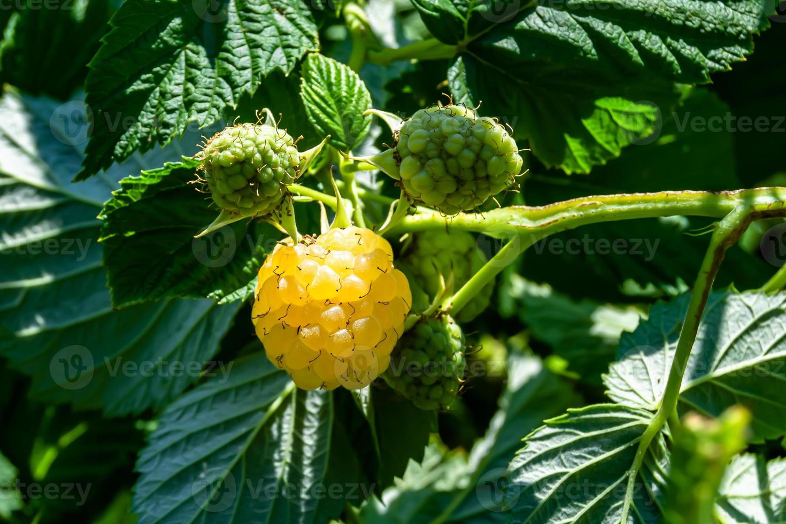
What's the grasp width for the unripe green raspberry seen at [455, 159]? -> I'd say 1.3 cm.
Verify: width of the shaded leaf seen at [171, 242] > 6 cm? Answer yes or no. -> no
What's the grasp width for the yellow raspberry seen at [332, 308]? -> Probably around 1.9 cm.
What's the 3D distance the shaded leaf seen at [171, 242] to the yellow raspberry seen at [332, 308]? -> Looks like 3.1 cm.
